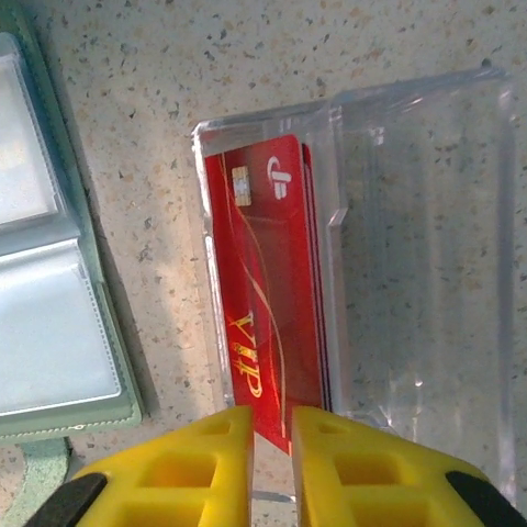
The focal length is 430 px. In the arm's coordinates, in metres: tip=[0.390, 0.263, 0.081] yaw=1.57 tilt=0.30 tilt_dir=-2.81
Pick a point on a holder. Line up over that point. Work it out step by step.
Holder: at (1, 242)
Where the gripper would land: (280, 380)
Gap right in the image ≈ -0.105 m
Gap up in the image ≈ 0.033 m
Image right, in the arm's axes = (cos(yaw), sin(yaw)) = (cos(1.57), sin(1.57)) = (0.001, 1.000)
Image up, in the arm's axes = (-sin(yaw), cos(yaw)) = (-1.000, 0.001)
Move = gap right × image right + gap up × image up = -0.105 × (0.001, 1.000) + 0.033 × (-1.000, 0.001) = (-0.033, -0.105) m
New position = tip + move = (0.390, 0.263) + (-0.033, -0.105) = (0.357, 0.158) m
Length of the move = √((-0.033)² + (-0.105)²) = 0.110 m
Lined up before the move (within 0.02 m)? 0.110 ≥ 0.02, so no
